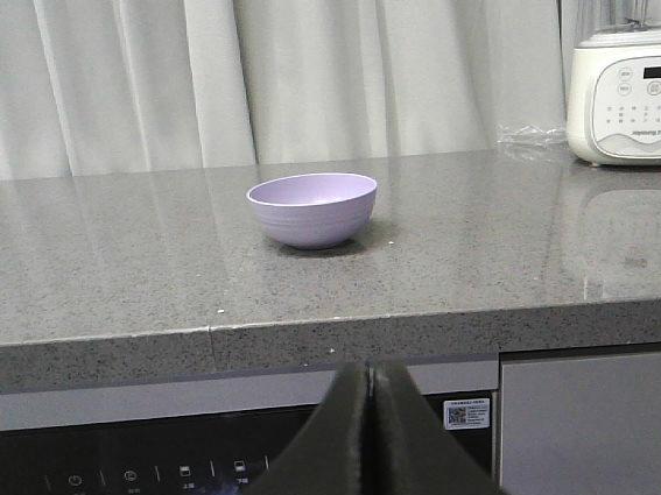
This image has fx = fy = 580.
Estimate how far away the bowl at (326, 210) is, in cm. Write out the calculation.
Real size ≈ 11.4 cm
Edge pixels: (256, 215), (372, 207)
Size in the image = √((372 − 256)² + (215 − 207)²) = 116 px
Distance = focal length × real size / size in the image = 580 × 11.4 / 116 = 57.0 cm
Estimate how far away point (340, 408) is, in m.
0.096
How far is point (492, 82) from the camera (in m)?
1.044
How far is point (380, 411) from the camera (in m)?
0.099
